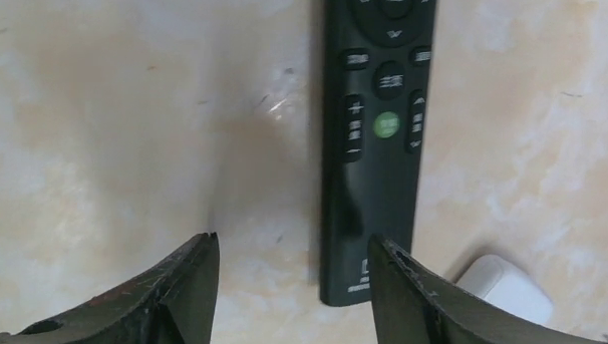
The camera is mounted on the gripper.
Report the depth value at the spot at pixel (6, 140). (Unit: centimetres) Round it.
12 cm
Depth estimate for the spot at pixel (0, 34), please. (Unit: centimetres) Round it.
11 cm
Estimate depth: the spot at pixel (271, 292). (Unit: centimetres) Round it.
17 cm
